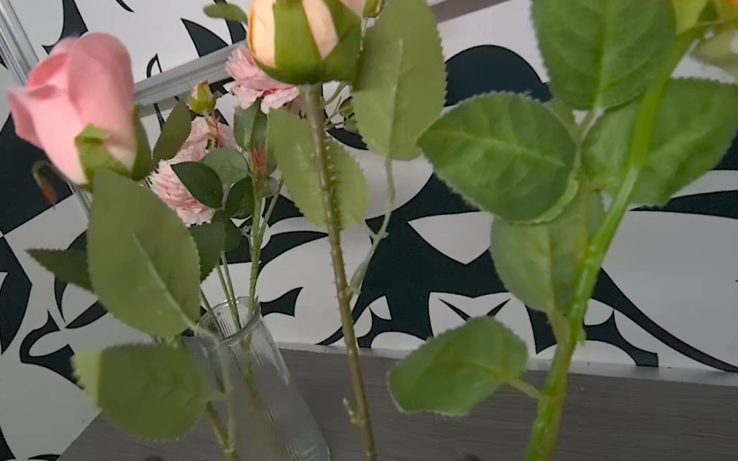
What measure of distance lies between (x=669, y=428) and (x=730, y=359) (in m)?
0.11

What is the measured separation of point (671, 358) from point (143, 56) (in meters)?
0.72

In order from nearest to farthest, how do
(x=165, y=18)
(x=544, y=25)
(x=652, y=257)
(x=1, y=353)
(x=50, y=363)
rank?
(x=544, y=25)
(x=652, y=257)
(x=165, y=18)
(x=1, y=353)
(x=50, y=363)

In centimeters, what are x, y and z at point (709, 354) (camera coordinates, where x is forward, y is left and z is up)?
(53.6, -34.4, -11.7)

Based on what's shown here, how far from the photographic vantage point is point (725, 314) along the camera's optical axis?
0.51 metres

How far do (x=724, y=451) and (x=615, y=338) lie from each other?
0.441 feet

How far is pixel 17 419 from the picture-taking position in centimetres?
65.9

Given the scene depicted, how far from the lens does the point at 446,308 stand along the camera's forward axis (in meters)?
0.63

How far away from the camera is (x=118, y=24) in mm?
589

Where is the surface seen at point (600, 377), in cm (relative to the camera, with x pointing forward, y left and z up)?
(54.5, -24.2, -14.6)

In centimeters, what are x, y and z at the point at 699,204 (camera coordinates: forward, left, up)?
(47.5, -30.0, 2.3)

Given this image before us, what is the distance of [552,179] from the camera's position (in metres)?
0.13

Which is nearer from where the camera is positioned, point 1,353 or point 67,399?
point 1,353

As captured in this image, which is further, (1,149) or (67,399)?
(67,399)

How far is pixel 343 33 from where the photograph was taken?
13.1 cm

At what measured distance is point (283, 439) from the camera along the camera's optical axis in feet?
1.59

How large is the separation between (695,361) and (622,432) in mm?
126

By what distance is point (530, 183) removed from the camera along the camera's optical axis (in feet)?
0.44

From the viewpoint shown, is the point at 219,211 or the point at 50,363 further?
the point at 50,363

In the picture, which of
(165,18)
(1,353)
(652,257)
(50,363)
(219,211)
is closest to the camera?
(219,211)

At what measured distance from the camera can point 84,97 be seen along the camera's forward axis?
157 millimetres

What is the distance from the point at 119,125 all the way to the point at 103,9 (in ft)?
1.81

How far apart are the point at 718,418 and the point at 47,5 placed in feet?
2.99
